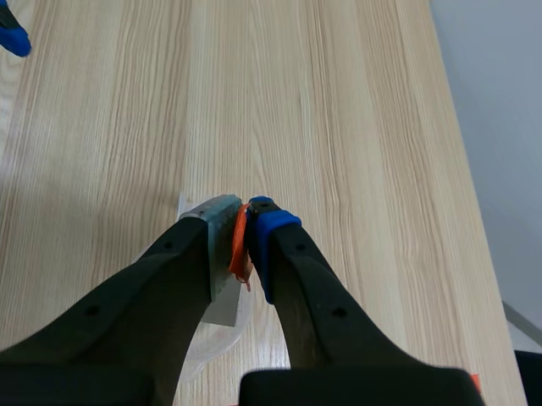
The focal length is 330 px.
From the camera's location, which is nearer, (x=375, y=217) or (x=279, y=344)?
(x=279, y=344)

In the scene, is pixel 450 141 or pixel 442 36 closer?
pixel 450 141

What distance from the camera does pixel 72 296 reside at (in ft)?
0.958

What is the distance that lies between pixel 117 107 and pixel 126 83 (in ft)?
0.109

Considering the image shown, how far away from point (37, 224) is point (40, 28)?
0.732 ft

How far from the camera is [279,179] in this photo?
387 millimetres

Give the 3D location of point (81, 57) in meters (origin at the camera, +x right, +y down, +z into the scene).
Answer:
(-0.216, -0.160, 0.363)

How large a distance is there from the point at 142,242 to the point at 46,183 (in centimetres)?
10.8

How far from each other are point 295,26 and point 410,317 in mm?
413

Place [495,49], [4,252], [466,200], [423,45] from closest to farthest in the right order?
[4,252], [466,200], [423,45], [495,49]

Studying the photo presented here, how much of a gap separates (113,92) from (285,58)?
222 mm

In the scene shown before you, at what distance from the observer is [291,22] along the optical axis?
468 mm

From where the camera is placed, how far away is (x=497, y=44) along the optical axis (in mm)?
603

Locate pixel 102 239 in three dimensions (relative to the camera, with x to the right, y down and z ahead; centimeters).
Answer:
(-16.6, 3.7, 31.3)

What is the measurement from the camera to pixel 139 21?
1.302 ft

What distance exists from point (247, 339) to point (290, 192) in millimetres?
165

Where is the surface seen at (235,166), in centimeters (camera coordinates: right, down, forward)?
(-4.6, -3.9, 37.6)

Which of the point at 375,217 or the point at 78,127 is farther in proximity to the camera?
the point at 375,217

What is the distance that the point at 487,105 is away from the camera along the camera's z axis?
27.44 inches

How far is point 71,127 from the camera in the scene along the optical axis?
337 mm

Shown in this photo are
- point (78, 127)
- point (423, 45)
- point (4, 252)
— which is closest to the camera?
point (4, 252)

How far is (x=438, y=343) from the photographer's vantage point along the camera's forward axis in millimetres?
382

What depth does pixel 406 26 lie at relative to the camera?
540mm
